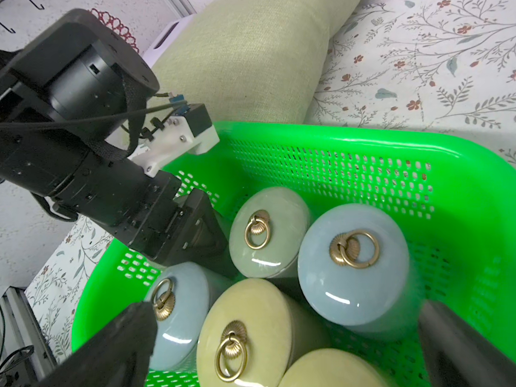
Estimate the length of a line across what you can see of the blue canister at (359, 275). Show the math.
Real span ≈ 7.5 cm
Endpoints: (304, 296), (410, 257)
Span in the image = sqrt((410 - 304)^2 + (296 - 257)^2) = 113 px
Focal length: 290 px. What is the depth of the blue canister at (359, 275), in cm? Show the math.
Depth = focal length * real span / span in the image = 290 * 7.5 / 113 = 19.2 cm
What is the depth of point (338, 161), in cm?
27.4
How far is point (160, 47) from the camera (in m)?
0.683
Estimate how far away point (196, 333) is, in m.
0.232
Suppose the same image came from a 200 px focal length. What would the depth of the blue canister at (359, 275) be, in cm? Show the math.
Depth = focal length * real span / span in the image = 200 * 7.5 / 113 = 13.3 cm
